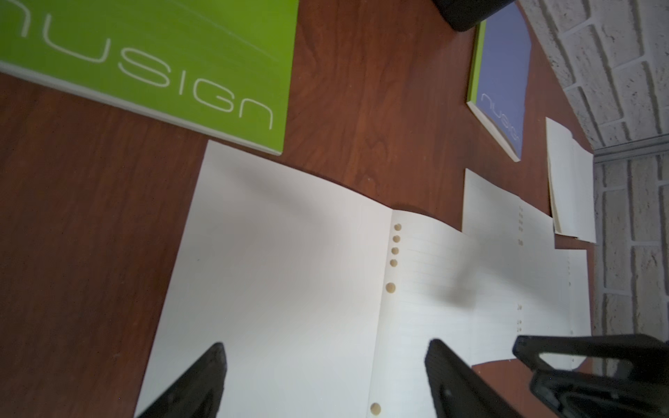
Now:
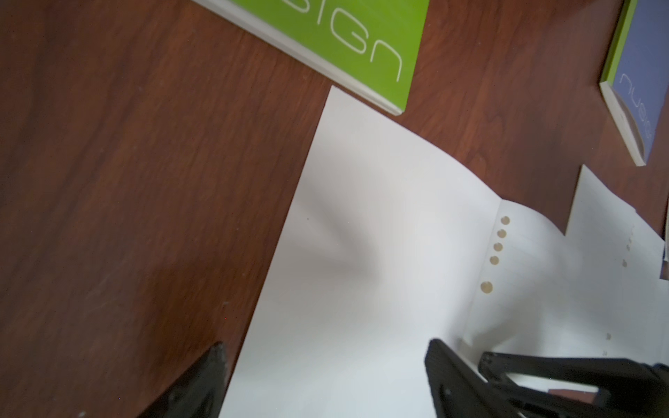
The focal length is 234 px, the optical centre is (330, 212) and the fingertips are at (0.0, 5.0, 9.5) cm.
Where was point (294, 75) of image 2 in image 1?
[169, 136]
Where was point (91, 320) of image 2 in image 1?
out of view
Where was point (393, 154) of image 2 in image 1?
[280, 190]
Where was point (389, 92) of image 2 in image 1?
[263, 139]
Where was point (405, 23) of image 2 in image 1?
[271, 81]
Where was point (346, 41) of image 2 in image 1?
[212, 103]
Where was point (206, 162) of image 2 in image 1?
[80, 226]
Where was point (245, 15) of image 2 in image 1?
[104, 94]
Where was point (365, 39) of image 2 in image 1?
[231, 100]
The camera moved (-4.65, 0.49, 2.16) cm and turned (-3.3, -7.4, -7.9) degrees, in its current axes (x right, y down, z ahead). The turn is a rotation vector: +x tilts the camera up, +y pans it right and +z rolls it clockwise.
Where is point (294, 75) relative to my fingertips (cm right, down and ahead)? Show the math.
Same point in image 1: (169, 136)
Lens distortion: small
Corrected for the turn = (169, 136) rotated by (3.3, 7.4, 7.9) degrees = (219, 108)
Disparity in x = 219 - 294 = -75 px
Pixels from centre = 219 - 330 = -111 px
Depth = (focal length * move right - pixels from centre * move ahead) / disparity = (234 * (-4.65) - (-111) * 2.16) / (-75) = (-1088.1 - (-239.76)) / (-75) = -848.34 / (-75) = 11.3 cm
Right of the camera: about -1.7 cm
Down from the camera: about -6.2 cm
Offset = (right, down, depth) - fingertips = (-1.7, -6.2, 11.3) - (0.0, 5.0, 9.5) = (-1.7, -11.2, 1.8) cm
Between the fingers? no
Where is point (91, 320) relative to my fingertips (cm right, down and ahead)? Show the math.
Same point in image 1: out of view, so can't triangulate
Depth: about 8.5 cm
Right of the camera: about -8.8 cm
Down from the camera: about 3.7 cm
Offset = (right, down, depth) - fingertips = (-8.8, 3.7, 8.5) - (0.0, 5.0, 9.5) = (-8.8, -1.3, -1.0) cm
Between the fingers? no
